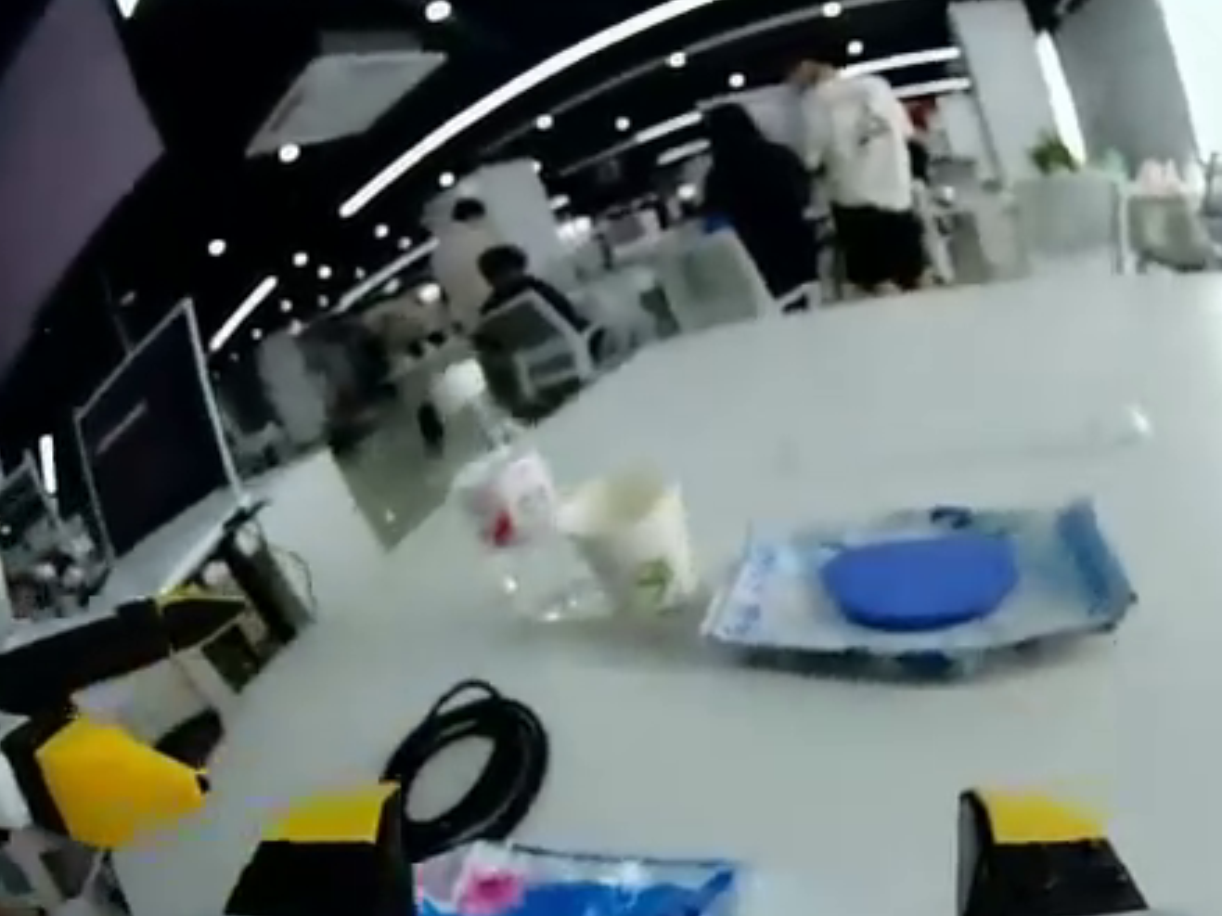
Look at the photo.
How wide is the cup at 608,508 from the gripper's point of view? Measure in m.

0.059 m

